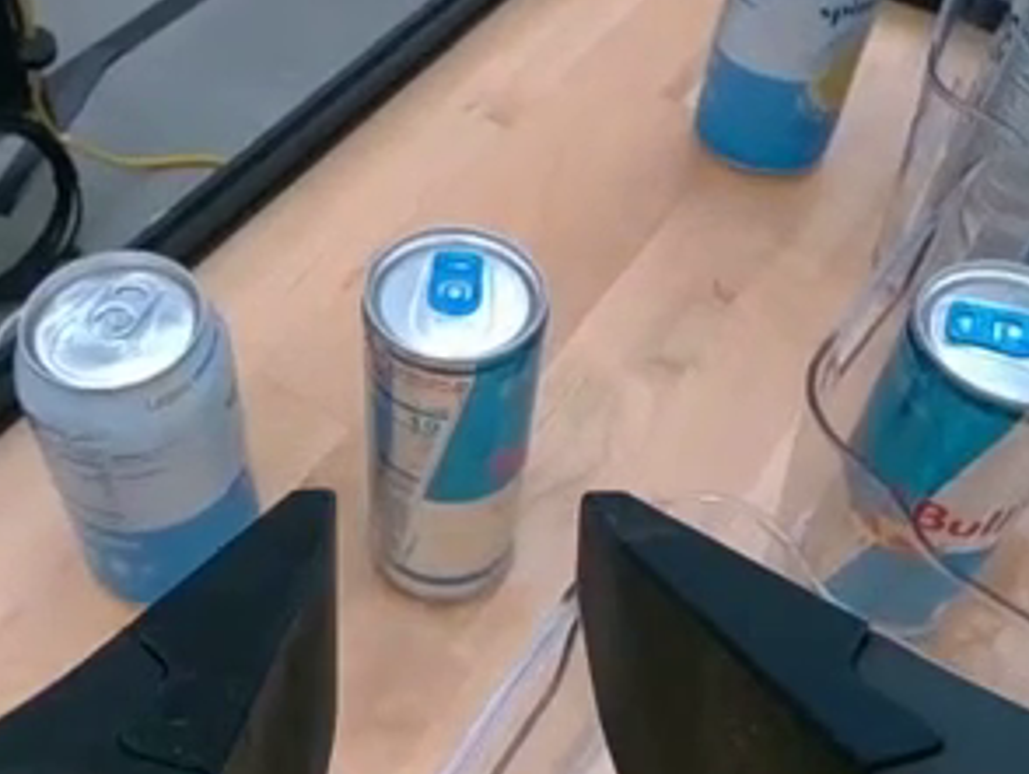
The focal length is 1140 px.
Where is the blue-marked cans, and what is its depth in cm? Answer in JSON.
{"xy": [449, 408], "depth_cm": 31.9}
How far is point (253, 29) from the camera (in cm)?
217.9
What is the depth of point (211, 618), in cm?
7.6
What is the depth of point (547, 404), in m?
0.463
